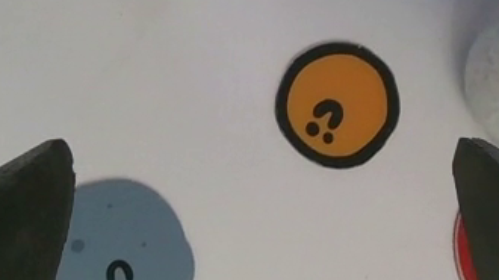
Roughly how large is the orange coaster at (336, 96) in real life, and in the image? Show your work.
Physical size ≈ 8.2 cm
Opposite edges: (337, 43), (337, 167)
Size in the image = 167 - 43 = 124 px
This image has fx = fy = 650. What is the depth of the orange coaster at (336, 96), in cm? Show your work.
Distance from the camera = focal length * physical size / size in the image = 650 * 8.2 / 124 = 43.0 cm
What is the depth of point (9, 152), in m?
0.344
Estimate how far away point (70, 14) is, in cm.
36.8
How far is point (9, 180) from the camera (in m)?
0.114
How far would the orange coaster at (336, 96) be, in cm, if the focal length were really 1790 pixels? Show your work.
Distance from the camera = focal length * physical size / size in the image = 1790 * 8.2 / 124 = 118.4 cm
